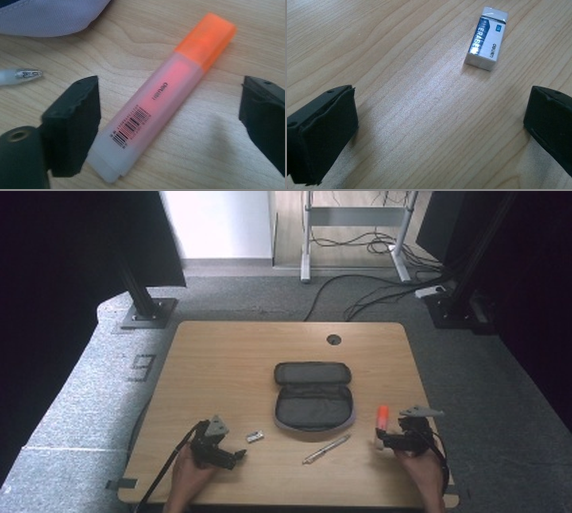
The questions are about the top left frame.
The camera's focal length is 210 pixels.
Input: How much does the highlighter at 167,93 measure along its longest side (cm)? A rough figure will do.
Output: Approximately 12 cm
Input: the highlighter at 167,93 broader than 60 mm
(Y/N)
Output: N
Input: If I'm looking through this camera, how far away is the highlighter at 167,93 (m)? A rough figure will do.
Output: Approximately 0.12 m
